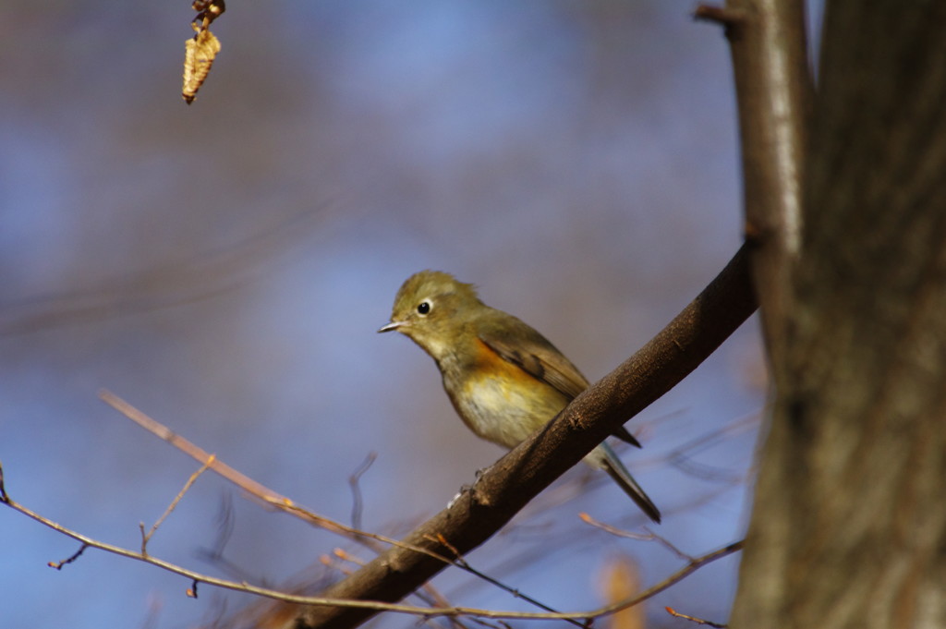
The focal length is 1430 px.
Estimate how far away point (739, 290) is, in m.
0.316
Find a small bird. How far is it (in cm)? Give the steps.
Location: (497, 368)
Edge pixels: (402, 285), (660, 513)
Size in the image = sqrt((660 - 402)^2 + (513 - 285)^2) = 344 px
Actual size: about 11.8 cm
Distance from the camera = focal length * actual size / size in the image = 1430 * 11.8 / 344 = 49.1 cm
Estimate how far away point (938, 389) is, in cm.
24.8
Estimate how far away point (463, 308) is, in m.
0.528
